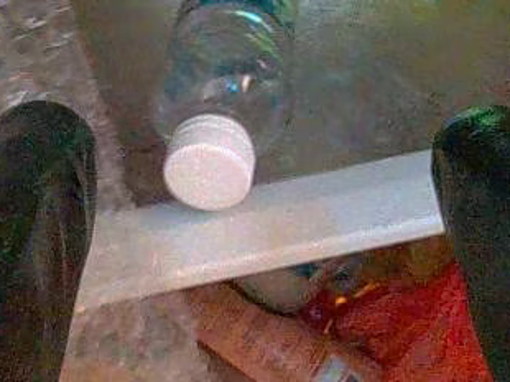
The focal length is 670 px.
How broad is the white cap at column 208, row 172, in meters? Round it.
approx. 0.03 m
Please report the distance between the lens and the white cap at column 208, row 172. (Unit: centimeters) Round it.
approx. 25 cm
